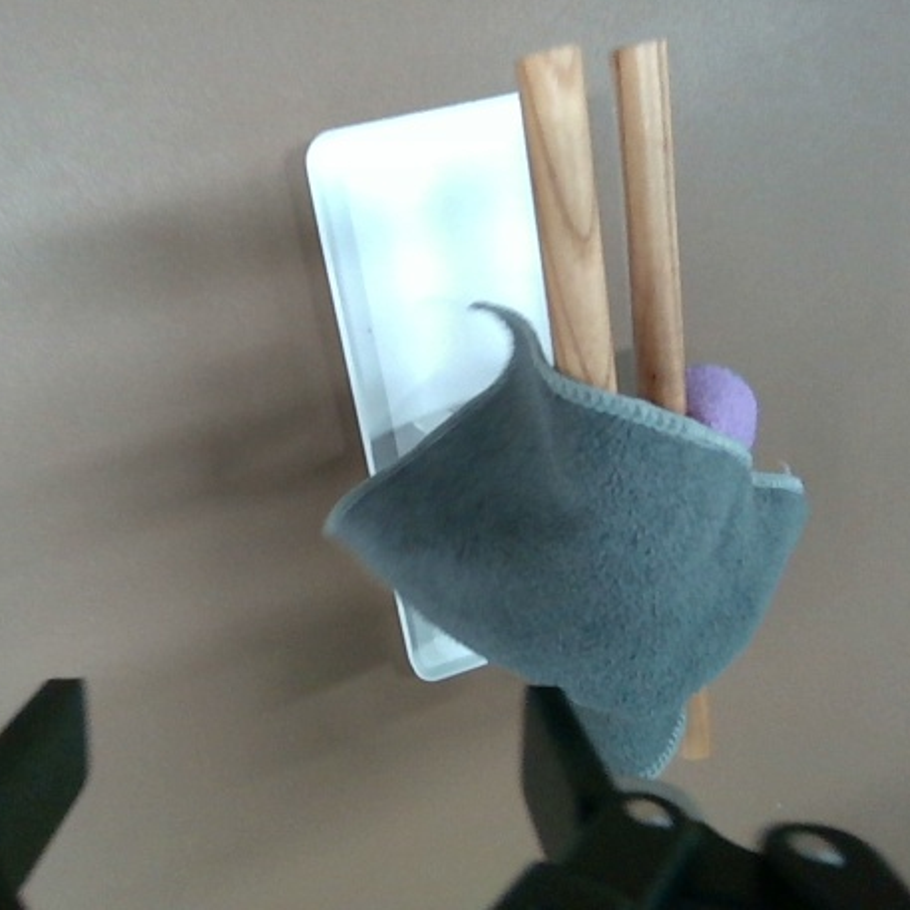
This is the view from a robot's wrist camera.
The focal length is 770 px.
<question>Point to the towel. It may not be in the frame, in which case answer "absent".</question>
<answer>(590, 550)</answer>
<question>What distance is the rods @ (570, 194) from the robot's fingertips? Reply in plain English. It may not be in the frame, in which case answer "absent".</question>
<answer>Something like 13.9 centimetres.</answer>
